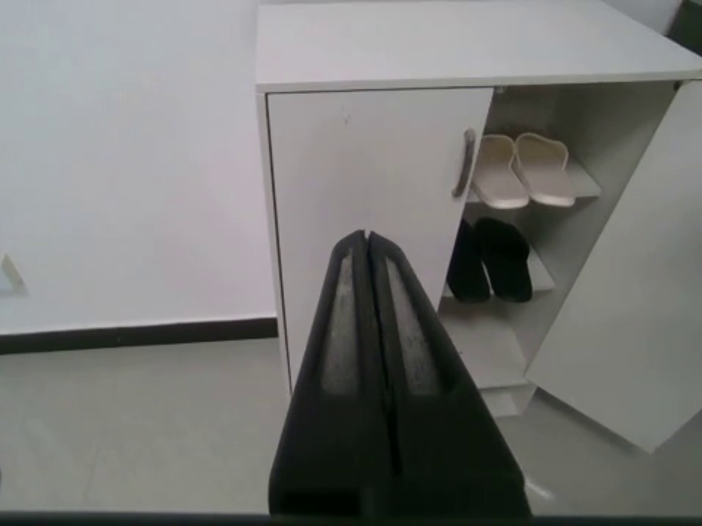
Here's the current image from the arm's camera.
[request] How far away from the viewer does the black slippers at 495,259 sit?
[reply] 104.7 cm
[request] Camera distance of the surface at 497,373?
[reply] 115.6 cm
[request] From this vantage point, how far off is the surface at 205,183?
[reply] 99.3 cm
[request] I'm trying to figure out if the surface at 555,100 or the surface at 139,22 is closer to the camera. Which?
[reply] The surface at 139,22
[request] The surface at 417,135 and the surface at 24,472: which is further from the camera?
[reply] The surface at 24,472
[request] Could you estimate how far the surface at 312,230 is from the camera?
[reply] 70.3 cm
